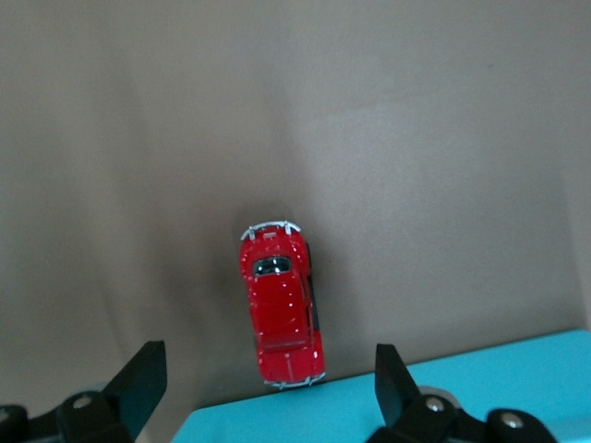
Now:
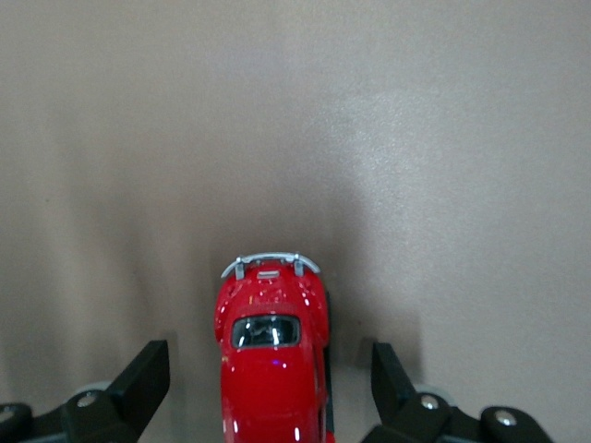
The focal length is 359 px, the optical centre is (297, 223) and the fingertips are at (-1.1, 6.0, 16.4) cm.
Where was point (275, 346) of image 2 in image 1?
[277, 273]
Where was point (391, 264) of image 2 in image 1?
[345, 222]
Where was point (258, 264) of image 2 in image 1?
[262, 230]
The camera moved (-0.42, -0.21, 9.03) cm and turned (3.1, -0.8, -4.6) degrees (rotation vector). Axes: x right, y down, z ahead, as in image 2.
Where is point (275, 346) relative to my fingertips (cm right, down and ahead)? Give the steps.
In image 1: (277, 273)
Lens distortion: small
Without the rotation = (277, 273) rotated by (-3.1, 0.8, 4.6) degrees = (277, 291)
Disparity in y = 291 - 346 = -55 px
Pixels from centre = 291 - 223 = 68 px
Depth = (focal length * move down - pixels from centre * move ahead) / disparity = (359 * (-0.21) - 68 * 9.03) / (-55) = (-75.39 - 614.04) / (-55) = -689.43 / (-55) = 12.5 cm
Right of the camera = (x - centre x) * depth / focal length = (275 - 297) * 12.5 / 359 = -0.8 cm
Down from the camera = (y - centre y) * depth / focal length = (346 - 223) * 12.5 / 359 = 4.3 cm
Offset = (right, down, depth) - fingertips = (-0.8, 4.3, 12.5) - (-1.1, 6.0, 16.4) = (0.3, -1.7, -3.9) cm
Is that point where the fingertips would close? no
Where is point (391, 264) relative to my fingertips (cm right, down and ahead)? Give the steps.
In image 1: (345, 222)
Lens distortion: small
Without the rotation = (345, 222) rotated by (-3.1, 0.8, 4.6) degrees = (349, 246)
Disparity in x = 349 - 391 = -42 px
Pixels from centre = 349 - 297 = 52 px
Depth = (focal length * move right - pixels from centre * move ahead) / disparity = (359 * (-0.42) - 52 * 9.03) / (-42) = (-150.78 - 469.56) / (-42) = -620.34 / (-42) = 14.8 cm
Right of the camera = (x - centre x) * depth / focal length = (391 - 297) * 14.8 / 359 = 3.9 cm
Down from the camera = (y - centre y) * depth / focal length = (264 - 223) * 14.8 / 359 = 1.7 cm
Offset = (right, down, depth) - fingertips = (3.9, 1.7, 14.8) - (-1.1, 6.0, 16.4) = (5.0, -4.3, -1.6) cm
Is that point where the fingertips would close? no
